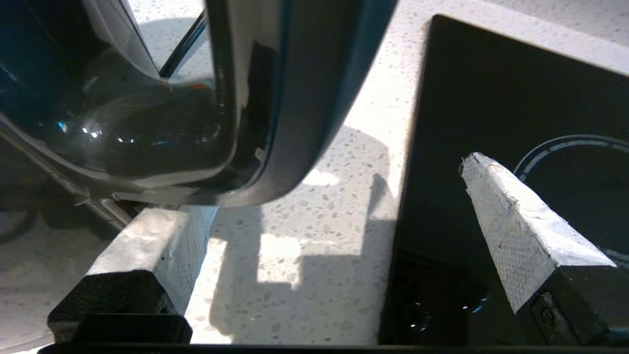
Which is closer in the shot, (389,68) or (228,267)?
(228,267)

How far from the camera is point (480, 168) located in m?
0.113

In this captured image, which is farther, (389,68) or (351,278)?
(389,68)

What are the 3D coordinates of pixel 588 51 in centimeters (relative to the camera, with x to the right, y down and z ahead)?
(24.0, -11.3, 27.4)

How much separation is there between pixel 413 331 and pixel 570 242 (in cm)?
9.1

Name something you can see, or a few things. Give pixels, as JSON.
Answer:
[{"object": "handle", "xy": [300, 113]}]

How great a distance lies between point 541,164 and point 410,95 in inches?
3.83

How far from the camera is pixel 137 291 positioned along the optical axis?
0.070 meters

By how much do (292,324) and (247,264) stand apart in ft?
0.114

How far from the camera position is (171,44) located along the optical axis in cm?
21.1

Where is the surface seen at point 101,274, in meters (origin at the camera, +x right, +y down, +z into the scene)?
(-0.050, 0.022, 0.073)

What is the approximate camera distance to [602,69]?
0.265m

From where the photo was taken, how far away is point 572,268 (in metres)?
0.072

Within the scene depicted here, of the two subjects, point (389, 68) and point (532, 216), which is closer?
point (532, 216)

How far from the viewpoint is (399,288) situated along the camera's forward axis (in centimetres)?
15.7

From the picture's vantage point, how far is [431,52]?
24.0 cm

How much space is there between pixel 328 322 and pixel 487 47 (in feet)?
0.795

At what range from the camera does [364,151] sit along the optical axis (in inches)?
7.62
